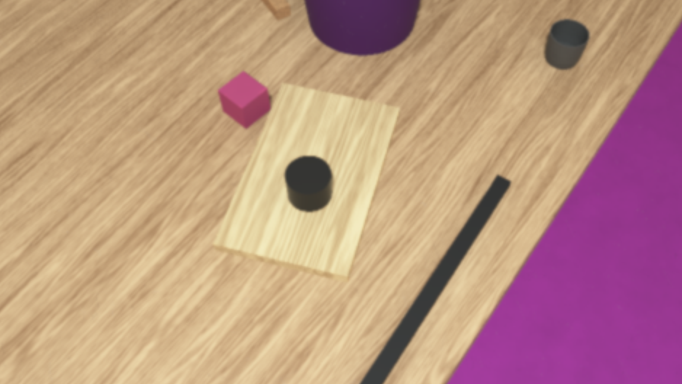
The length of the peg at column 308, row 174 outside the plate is 2.9 cm.
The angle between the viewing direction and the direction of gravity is 34°.
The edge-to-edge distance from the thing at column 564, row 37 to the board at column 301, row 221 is 16.9 cm.
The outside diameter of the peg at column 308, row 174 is 4.1 cm.
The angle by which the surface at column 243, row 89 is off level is 0°.
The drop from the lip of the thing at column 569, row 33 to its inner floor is 2.8 cm.
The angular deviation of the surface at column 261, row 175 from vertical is 90°.
